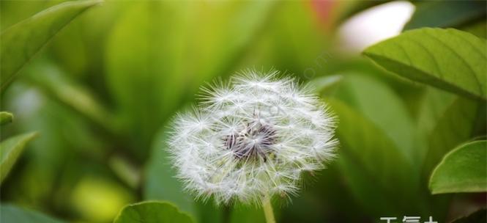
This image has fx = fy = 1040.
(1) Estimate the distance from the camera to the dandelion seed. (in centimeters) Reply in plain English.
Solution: It's roughly 25.5 cm from the lens.
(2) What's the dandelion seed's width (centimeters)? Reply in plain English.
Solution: It measures about 4.2 cm.
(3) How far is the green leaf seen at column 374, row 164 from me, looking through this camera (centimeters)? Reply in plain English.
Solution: 31.6 cm, roughly.
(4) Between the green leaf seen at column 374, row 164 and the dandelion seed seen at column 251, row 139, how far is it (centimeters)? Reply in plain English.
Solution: approx 7.2 cm
